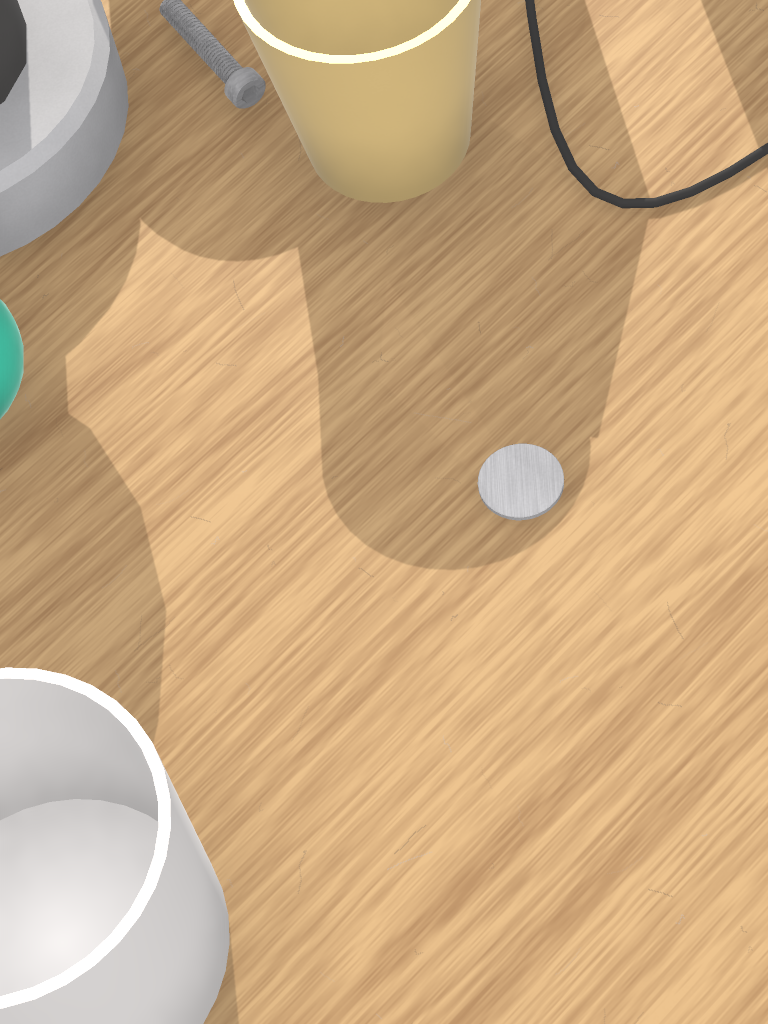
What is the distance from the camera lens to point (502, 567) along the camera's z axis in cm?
66.8

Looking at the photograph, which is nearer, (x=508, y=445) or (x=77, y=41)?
(x=508, y=445)

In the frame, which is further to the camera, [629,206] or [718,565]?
[629,206]

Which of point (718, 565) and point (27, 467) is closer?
point (718, 565)

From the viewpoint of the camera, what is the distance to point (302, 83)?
2.245 feet

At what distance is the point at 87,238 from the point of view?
74.6 centimetres

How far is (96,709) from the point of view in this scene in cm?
58.0

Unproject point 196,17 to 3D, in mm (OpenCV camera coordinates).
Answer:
(-61, -161, 778)

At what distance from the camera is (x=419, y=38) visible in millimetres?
668

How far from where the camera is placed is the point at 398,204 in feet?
2.42

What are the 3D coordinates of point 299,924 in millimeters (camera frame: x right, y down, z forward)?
(-22, 108, 621)

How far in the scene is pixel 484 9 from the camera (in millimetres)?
774

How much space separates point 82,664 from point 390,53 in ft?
0.63

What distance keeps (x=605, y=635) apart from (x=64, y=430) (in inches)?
6.92

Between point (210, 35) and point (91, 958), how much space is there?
344 millimetres

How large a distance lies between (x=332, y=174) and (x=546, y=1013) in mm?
271

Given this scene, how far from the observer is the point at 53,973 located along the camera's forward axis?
619 mm

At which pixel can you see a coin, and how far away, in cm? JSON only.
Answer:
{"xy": [521, 481], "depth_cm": 67.9}
